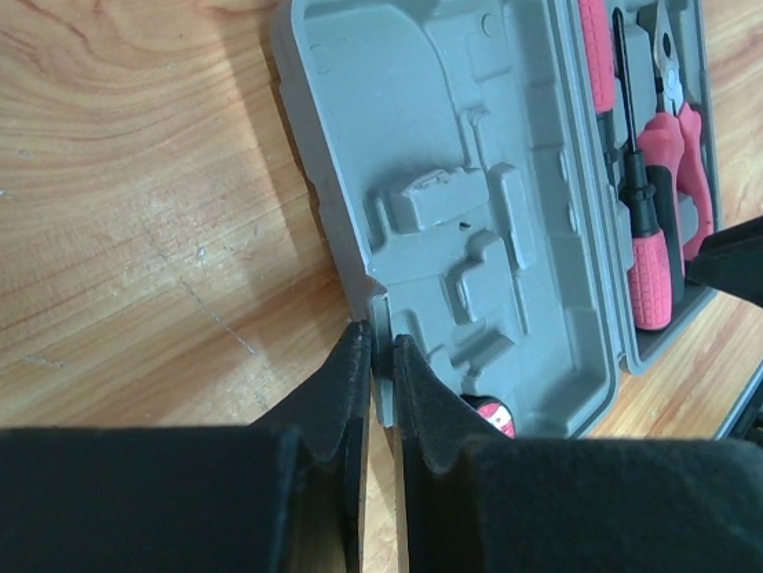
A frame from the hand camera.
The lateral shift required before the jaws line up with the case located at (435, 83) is 17mm right.
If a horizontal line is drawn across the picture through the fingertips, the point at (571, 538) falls below it.
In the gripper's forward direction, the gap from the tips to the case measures 96mm.
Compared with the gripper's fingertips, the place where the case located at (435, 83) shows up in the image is higher.
